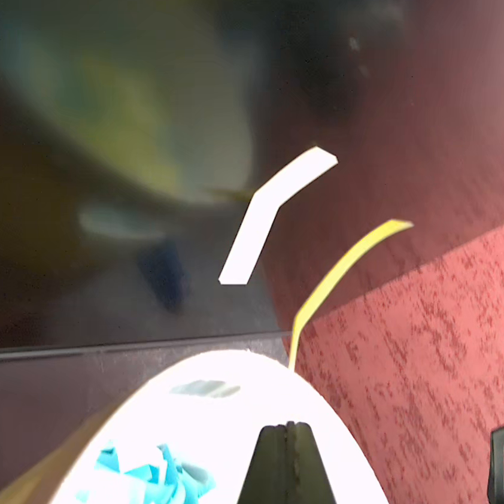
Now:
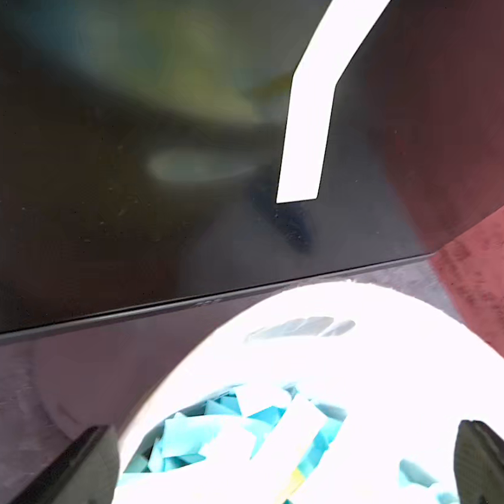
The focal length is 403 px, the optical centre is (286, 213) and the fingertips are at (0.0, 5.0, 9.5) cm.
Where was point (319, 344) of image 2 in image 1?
[203, 405]
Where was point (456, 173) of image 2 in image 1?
[318, 266]
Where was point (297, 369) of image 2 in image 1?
[178, 427]
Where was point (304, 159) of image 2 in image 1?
[243, 260]
